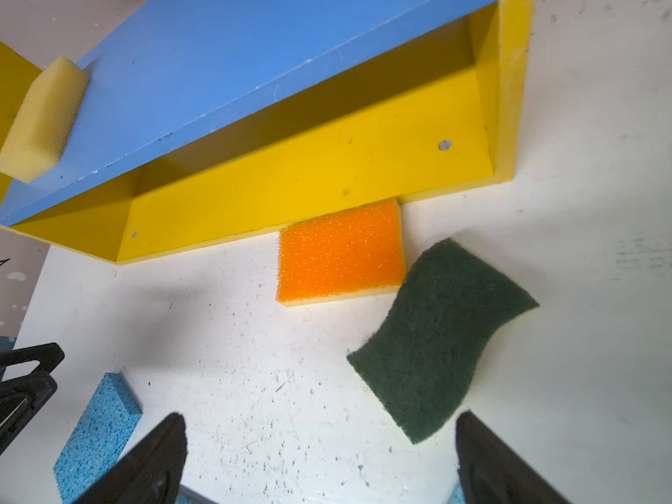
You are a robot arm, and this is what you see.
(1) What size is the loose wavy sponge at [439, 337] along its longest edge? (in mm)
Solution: 110
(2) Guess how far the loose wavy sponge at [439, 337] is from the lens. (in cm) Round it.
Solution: 19
